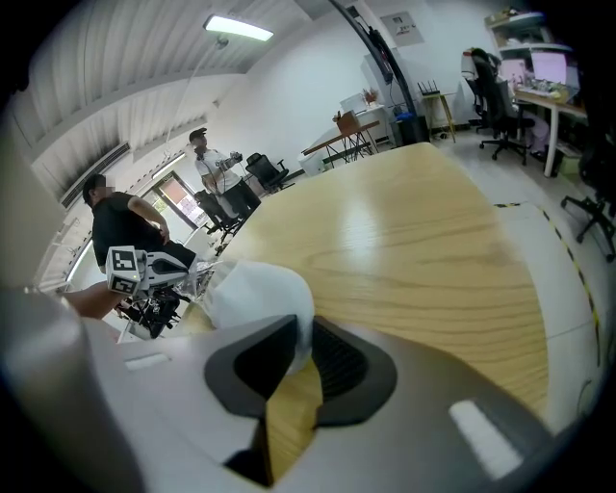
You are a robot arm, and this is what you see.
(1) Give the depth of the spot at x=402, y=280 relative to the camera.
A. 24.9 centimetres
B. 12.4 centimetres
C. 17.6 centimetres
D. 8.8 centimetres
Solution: B. 12.4 centimetres
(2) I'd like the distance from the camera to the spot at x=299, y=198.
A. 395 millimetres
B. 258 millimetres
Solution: A. 395 millimetres
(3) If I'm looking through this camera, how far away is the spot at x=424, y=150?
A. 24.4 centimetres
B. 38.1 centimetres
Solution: A. 24.4 centimetres
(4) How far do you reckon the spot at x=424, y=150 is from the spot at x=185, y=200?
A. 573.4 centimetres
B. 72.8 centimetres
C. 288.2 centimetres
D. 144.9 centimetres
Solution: A. 573.4 centimetres
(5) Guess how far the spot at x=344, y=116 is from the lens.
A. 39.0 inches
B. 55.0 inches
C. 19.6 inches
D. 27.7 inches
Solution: A. 39.0 inches
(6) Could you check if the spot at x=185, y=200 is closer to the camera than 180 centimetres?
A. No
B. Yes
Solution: A. No
